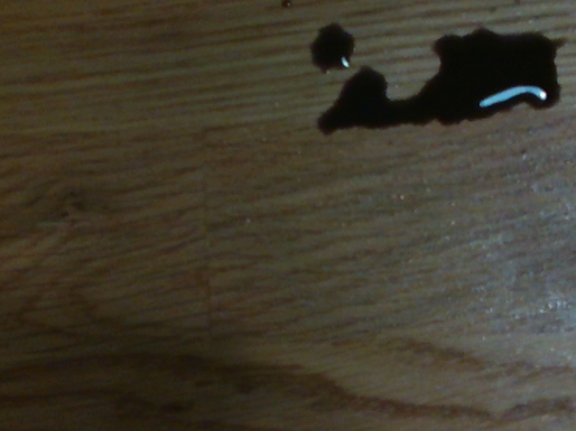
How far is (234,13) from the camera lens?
22.8cm

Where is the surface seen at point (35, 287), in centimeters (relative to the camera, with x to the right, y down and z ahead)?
(-6.0, 1.7, 22.2)

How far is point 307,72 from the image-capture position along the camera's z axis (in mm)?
228

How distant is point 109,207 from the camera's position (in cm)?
22.4

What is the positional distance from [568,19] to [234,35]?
8.0cm

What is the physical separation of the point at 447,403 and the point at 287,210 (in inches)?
2.32

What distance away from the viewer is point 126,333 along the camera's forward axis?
22.2 centimetres

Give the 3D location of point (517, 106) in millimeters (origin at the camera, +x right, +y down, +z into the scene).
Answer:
(55, -26, 229)

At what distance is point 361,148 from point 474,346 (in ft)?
0.176

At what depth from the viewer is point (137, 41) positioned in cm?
22.7

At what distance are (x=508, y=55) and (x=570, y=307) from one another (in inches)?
2.43

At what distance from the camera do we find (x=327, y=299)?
0.225m

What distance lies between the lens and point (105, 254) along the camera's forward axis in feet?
0.733

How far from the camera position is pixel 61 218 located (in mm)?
224

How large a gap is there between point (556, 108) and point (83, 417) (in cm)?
13.4

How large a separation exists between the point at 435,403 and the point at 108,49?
0.115 metres

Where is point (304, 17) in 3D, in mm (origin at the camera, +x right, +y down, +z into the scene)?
(4, -48, 229)

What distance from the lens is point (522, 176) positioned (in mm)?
228
